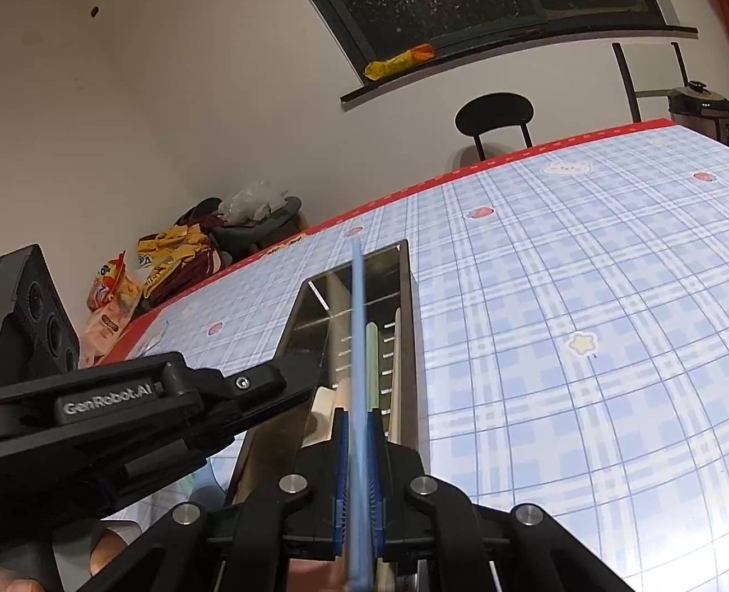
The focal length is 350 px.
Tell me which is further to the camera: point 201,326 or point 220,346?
point 201,326

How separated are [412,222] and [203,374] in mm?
334

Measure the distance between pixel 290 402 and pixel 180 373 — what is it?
58 millimetres

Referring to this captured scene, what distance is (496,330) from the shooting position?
204 mm

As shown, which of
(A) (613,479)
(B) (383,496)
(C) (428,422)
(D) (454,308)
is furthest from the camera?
(D) (454,308)

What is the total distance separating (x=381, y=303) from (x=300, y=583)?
21.5 centimetres

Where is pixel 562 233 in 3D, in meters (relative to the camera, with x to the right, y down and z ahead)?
(0.163, -0.055, 0.248)

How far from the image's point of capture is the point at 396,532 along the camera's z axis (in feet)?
0.211

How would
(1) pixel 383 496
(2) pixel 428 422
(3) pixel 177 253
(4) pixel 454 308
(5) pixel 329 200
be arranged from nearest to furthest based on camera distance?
(1) pixel 383 496 < (2) pixel 428 422 < (4) pixel 454 308 < (3) pixel 177 253 < (5) pixel 329 200

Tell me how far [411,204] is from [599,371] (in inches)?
13.66

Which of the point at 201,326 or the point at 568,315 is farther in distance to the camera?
the point at 201,326

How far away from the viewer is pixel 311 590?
3.89 inches

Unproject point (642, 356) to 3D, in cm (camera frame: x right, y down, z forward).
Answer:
(14.5, 2.7, 13.4)

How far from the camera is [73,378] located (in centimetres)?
6.4

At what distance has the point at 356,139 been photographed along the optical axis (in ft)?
3.766

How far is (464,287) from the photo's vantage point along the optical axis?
25.4 cm

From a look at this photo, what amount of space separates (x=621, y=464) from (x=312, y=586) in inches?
5.46

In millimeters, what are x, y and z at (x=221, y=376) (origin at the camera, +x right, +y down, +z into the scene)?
(-51, 28, 113)

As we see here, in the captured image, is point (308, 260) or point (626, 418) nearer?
point (626, 418)

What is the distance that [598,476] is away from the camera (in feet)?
0.344

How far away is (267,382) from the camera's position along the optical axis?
0.126 m

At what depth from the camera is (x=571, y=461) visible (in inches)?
4.62

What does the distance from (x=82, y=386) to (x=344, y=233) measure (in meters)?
0.422
